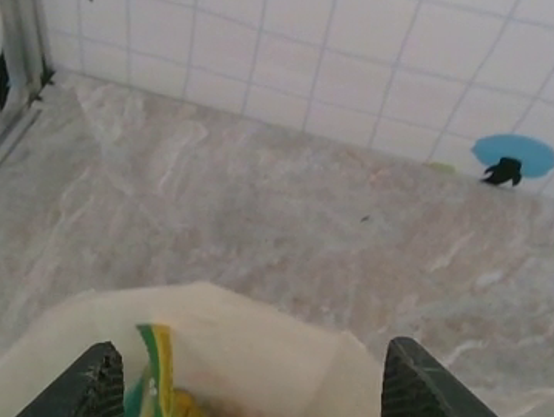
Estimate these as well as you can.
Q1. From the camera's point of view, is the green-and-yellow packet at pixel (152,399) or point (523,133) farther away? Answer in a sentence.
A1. Between the green-and-yellow packet at pixel (152,399) and point (523,133), the one that lies farther from the camera is point (523,133).

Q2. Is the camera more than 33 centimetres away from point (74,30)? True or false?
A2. True

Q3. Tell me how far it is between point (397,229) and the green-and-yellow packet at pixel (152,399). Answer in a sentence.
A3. Between point (397,229) and the green-and-yellow packet at pixel (152,399), the distance is 40.4 centimetres.

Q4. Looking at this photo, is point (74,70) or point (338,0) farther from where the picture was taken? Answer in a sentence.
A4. Looking at point (74,70) and point (338,0), the one further back is point (74,70).

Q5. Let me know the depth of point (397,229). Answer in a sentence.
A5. Point (397,229) lies at roughly 62.8 centimetres from the camera.

